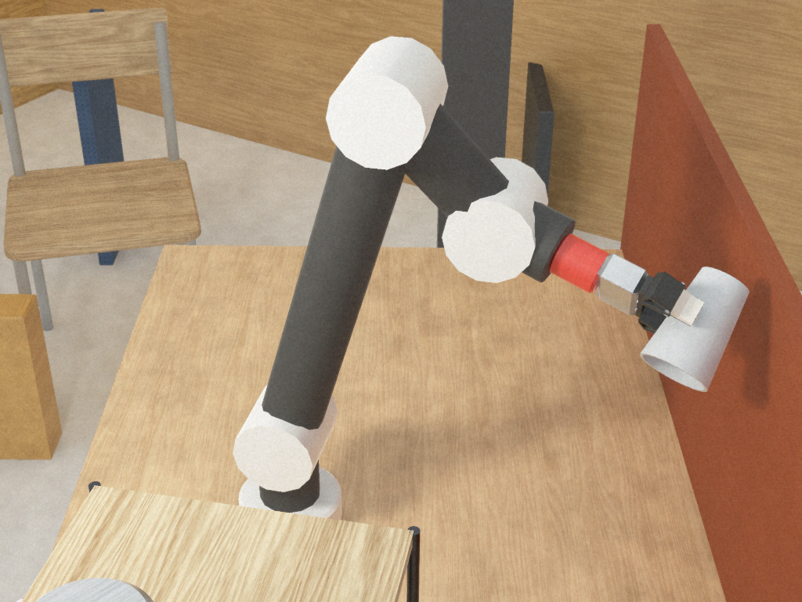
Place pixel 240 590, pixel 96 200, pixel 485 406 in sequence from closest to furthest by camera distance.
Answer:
pixel 240 590, pixel 485 406, pixel 96 200

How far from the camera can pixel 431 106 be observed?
1057 millimetres

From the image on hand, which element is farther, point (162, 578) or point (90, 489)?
point (90, 489)

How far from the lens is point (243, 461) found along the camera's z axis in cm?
129.5

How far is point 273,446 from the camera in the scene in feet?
4.178

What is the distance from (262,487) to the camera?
1.342m

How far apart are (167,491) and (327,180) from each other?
1.636 feet

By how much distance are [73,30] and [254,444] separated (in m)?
1.825

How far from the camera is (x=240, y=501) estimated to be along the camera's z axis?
136.1cm

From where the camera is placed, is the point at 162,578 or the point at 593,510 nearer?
the point at 162,578

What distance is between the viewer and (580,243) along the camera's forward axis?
1149mm

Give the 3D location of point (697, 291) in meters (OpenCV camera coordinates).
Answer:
(0.279, -0.008, 1.115)

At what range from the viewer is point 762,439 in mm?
1154

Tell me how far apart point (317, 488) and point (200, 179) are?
8.994 feet

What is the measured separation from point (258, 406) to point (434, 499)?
0.837 ft

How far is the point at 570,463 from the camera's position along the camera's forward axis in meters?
1.472

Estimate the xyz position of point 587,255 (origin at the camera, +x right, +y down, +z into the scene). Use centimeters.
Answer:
(17.9, -4.4, 114.1)

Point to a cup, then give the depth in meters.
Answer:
(700, 337), 1.096 meters
